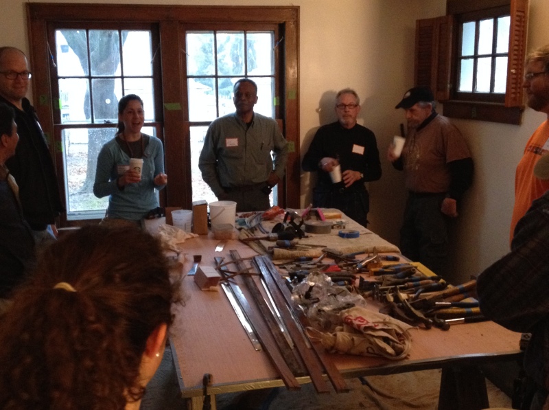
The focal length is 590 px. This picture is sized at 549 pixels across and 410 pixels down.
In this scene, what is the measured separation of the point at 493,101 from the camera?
13.2ft

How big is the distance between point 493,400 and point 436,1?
121 inches

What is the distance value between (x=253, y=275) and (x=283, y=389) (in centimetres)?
99

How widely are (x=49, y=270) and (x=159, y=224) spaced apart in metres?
2.51

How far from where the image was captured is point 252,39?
15.6 feet

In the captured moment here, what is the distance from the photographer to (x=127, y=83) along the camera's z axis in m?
4.58

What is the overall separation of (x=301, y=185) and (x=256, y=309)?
287 cm

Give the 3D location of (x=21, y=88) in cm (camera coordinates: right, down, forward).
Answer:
(-141, -65, 330)

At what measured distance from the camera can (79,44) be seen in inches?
176

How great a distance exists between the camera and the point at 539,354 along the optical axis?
159 centimetres

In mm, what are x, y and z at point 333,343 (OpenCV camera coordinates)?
(178, 418, 1791)

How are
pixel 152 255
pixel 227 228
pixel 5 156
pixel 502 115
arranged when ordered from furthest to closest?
pixel 502 115, pixel 227 228, pixel 5 156, pixel 152 255

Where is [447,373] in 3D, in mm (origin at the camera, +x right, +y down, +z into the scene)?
(587, 575, 2010)

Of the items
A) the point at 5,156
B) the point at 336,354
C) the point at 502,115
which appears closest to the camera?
the point at 336,354

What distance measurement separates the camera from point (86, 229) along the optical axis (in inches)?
40.3

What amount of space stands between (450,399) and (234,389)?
83 cm

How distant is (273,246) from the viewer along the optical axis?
2877 millimetres

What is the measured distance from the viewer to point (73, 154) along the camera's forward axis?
4.62m

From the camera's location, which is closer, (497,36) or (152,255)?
(152,255)

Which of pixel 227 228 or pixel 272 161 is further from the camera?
pixel 272 161

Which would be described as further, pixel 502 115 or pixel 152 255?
pixel 502 115

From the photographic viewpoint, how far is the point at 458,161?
165 inches

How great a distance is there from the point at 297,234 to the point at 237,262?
1.65 ft
